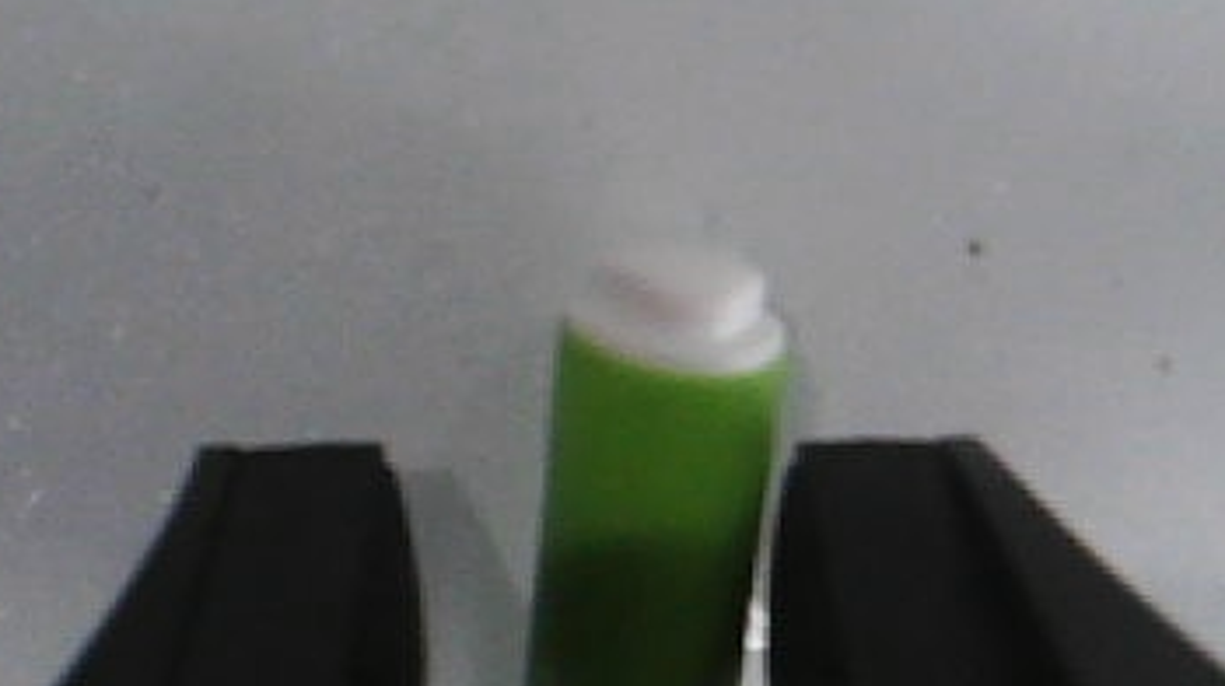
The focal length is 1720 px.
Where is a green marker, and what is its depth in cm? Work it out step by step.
Position in the image: (677, 348)
Endpoints: (536, 597), (744, 624)
Size in pixels = sqrt((744 - 536)**2 + (624 - 597)**2) = 210 px
True size ~ 1.4 cm
Depth = focal length * true size / size in pixels = 1720 * 1.4 / 210 = 11.5 cm
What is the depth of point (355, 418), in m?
0.13
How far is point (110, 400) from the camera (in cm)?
12.7
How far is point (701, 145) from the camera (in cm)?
12.5
